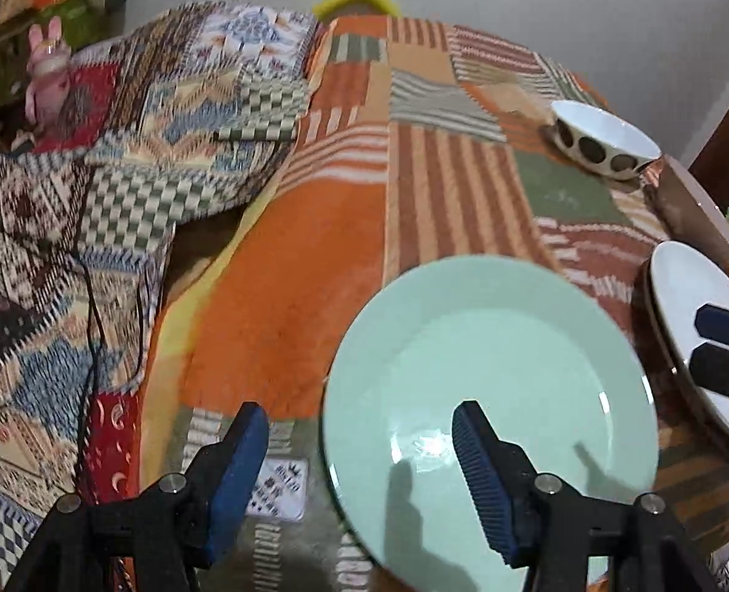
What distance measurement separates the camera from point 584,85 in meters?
0.662

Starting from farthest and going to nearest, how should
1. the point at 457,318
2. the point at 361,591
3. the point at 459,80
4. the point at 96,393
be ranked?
the point at 459,80 > the point at 96,393 > the point at 457,318 > the point at 361,591

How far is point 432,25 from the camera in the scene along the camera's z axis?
63.6 centimetres

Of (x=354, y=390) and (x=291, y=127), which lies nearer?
(x=354, y=390)

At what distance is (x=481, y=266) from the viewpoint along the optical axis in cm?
20.6

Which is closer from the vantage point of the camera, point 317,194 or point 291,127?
point 317,194

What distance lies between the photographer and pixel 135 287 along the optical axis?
0.335 meters

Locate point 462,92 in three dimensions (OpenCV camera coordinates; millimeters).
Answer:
(153, -319, 517)

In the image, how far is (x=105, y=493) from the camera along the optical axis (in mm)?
191

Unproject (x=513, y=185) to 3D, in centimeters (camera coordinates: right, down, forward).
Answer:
(13.1, -9.8, 30.6)

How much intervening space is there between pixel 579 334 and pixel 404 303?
108 millimetres

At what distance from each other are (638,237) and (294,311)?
298 millimetres

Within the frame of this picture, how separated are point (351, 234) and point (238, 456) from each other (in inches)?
6.81

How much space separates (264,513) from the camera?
12.8 centimetres

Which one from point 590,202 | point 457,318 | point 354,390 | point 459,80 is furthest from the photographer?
point 459,80

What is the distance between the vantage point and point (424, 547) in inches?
4.94

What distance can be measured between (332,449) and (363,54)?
61.1 centimetres

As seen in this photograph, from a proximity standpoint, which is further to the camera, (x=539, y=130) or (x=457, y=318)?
(x=539, y=130)

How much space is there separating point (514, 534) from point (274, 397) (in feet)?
0.415

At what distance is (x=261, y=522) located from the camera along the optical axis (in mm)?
125

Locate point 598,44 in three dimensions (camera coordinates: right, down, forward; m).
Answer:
(1.070, -1.174, 1.203)

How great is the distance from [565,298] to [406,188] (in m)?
0.139

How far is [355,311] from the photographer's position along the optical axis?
0.653 feet
